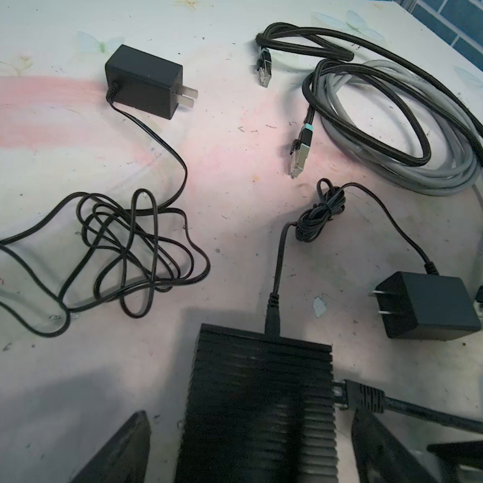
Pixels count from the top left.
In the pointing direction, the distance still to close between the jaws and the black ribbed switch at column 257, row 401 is 0.015 m.
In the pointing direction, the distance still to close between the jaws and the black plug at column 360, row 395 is 0.031 m.
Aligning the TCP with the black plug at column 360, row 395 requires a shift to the right.
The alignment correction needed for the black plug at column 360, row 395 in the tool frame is 0.057 m to the right and 0.028 m down.
